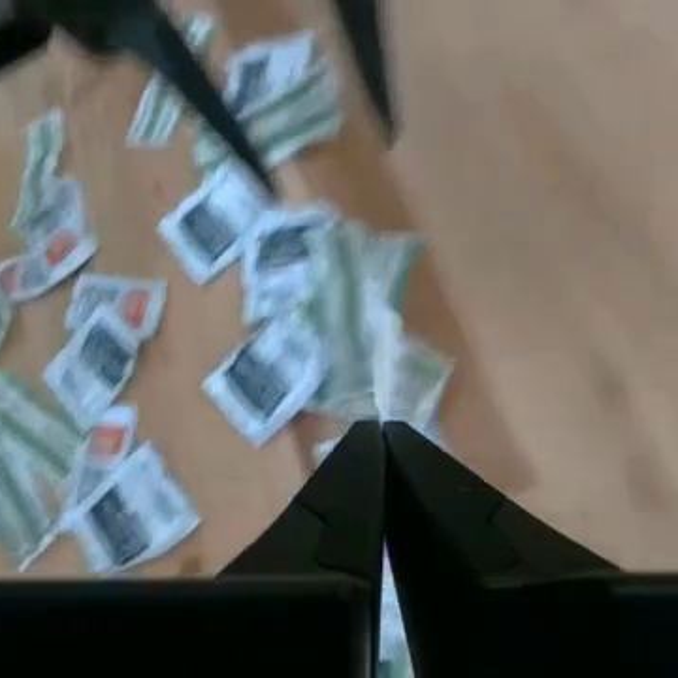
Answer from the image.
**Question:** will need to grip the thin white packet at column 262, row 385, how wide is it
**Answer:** About 0.057 m.

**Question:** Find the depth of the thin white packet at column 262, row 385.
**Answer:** About 0.279 m.

